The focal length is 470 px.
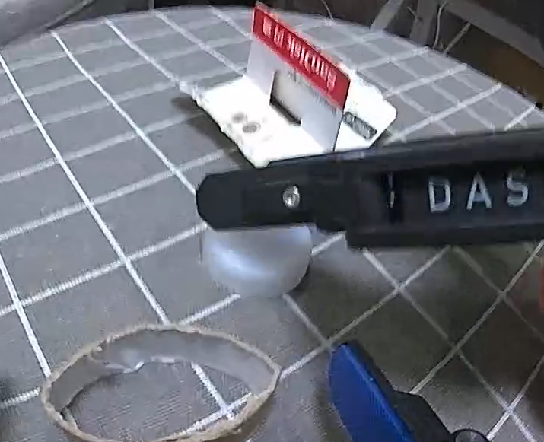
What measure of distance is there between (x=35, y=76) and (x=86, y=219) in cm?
12.1

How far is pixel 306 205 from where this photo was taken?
123mm

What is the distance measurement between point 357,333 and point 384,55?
0.785 ft

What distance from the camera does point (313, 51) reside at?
0.198m

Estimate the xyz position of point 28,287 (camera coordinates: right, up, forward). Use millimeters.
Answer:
(-81, -23, 142)

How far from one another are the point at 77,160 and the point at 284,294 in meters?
0.107

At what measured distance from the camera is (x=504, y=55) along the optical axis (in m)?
0.987

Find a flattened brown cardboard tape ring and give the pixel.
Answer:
(160, 396)

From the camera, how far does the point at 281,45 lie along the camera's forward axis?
0.215 m

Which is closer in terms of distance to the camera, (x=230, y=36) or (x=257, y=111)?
(x=257, y=111)

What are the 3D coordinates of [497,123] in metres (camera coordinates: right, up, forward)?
(0.157, 0.063, 0.288)

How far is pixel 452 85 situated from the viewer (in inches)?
12.38

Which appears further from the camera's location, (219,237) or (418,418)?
(219,237)

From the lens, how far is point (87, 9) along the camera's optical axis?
0.944 m

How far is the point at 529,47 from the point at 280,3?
0.981m

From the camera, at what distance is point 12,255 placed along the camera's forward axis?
0.149m

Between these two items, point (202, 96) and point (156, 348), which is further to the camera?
point (202, 96)

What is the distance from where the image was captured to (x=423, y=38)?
1133mm
